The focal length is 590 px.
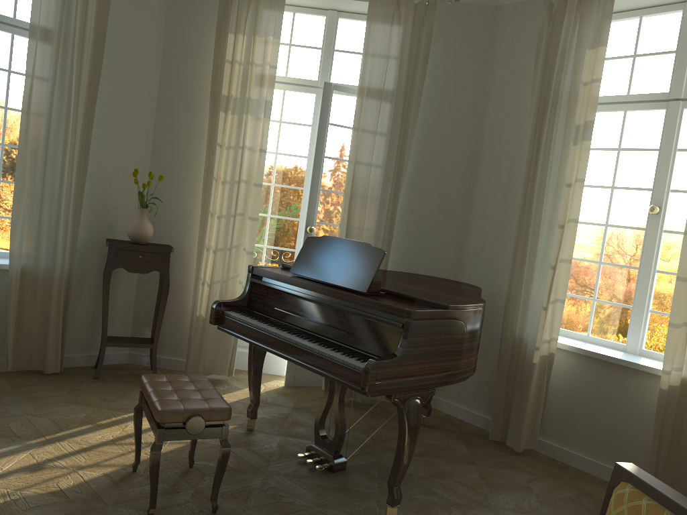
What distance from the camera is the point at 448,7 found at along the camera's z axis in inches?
198

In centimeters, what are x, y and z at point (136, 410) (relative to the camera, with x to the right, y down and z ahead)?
(-114, 85, 329)

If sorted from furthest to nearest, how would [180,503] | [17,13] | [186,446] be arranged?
[17,13] > [186,446] > [180,503]

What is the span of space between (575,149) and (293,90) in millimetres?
2556

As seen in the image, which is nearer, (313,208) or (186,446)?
(186,446)

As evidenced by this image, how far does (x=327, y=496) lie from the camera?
3.35m

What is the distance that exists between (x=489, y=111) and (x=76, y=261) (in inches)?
145

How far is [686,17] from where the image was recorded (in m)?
4.18

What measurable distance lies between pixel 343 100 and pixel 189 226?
1752 millimetres

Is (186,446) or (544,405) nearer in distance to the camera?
(186,446)

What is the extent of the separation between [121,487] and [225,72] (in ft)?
10.9

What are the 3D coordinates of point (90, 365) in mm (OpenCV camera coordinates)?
(-2179, 929, 5132)

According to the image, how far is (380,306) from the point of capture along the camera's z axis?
313 cm

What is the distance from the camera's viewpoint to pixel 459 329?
3233 millimetres

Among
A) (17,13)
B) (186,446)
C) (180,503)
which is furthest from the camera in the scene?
(17,13)

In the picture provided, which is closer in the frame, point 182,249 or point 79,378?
point 79,378

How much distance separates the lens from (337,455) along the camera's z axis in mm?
3711

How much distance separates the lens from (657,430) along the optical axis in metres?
3.72

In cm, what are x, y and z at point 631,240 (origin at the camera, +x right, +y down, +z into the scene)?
(213, -13, 441)

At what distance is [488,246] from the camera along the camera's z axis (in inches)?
195

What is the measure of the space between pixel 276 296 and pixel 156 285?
1932 mm

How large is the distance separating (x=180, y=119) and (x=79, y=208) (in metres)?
1.16

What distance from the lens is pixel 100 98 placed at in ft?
16.1
